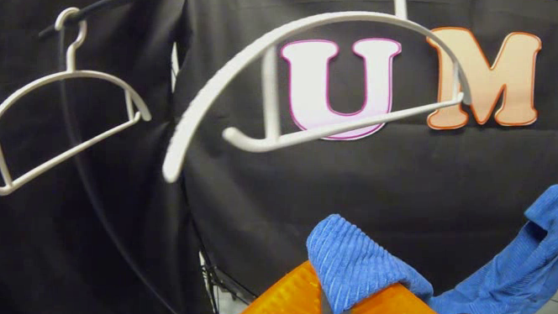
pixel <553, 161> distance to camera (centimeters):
46.7
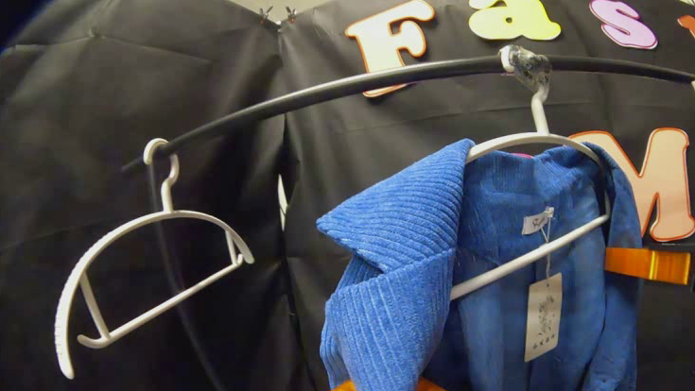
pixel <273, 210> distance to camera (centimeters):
77.8
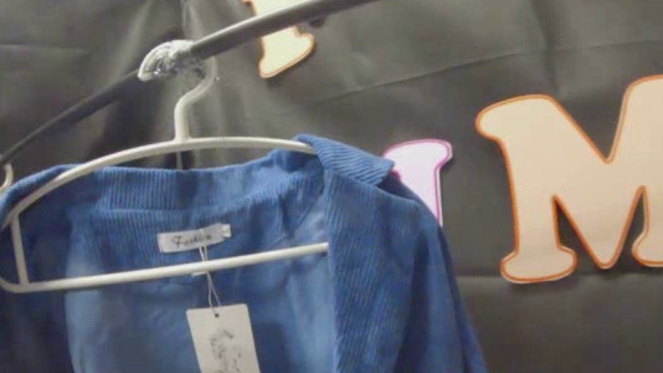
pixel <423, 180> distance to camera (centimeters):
67.0
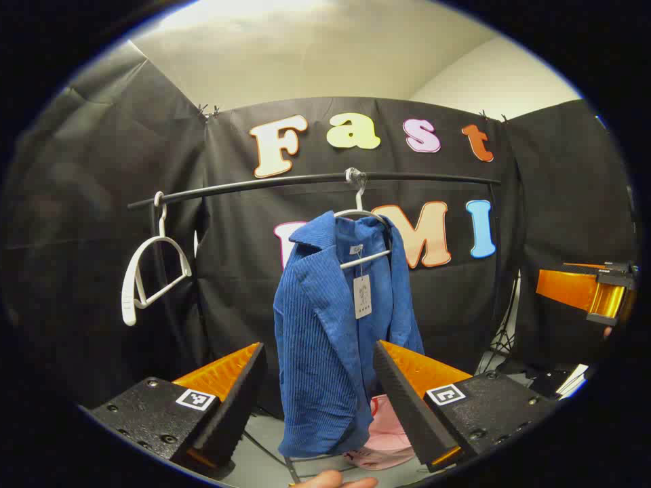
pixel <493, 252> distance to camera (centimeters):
76.6
